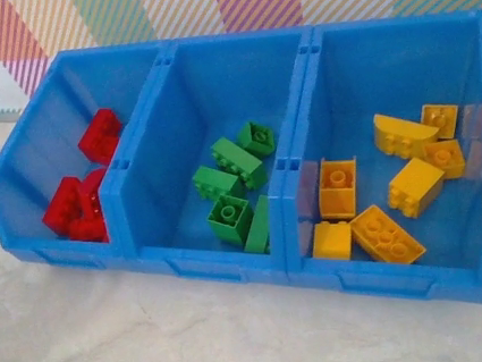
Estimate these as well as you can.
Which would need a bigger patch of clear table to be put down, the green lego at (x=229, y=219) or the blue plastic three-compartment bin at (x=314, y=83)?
the blue plastic three-compartment bin
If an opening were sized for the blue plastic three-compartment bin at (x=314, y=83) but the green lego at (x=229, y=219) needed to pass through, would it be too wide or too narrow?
too wide
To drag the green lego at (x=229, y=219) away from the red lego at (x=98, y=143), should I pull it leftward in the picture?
no
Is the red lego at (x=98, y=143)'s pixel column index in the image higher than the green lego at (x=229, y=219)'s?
no
